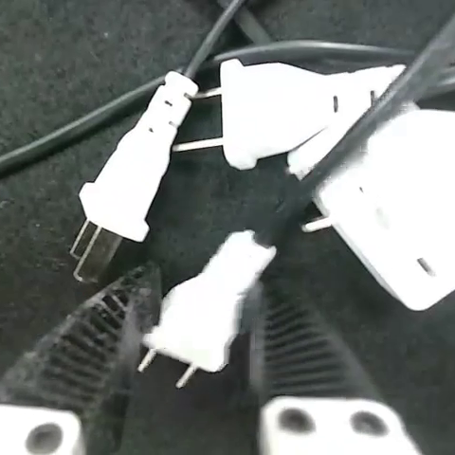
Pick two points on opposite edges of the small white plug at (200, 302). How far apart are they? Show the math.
Real span ≈ 2.0 cm
Opposite edges: (171, 289), (240, 320)
Span in pixels = √((240 - 171)² + (320 - 289)²) = 76 px
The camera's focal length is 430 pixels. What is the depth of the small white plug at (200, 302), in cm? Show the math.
Distance from the camera = focal length · real span / span in pixels = 430 · 2.0 / 76 = 11.3 cm
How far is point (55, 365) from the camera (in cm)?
9.0
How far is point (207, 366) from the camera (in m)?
0.108
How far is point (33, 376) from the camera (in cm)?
8.6
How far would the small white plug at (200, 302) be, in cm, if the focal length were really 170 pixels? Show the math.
Distance from the camera = focal length · real span / span in pixels = 170 · 2.0 / 76 = 4.5 cm
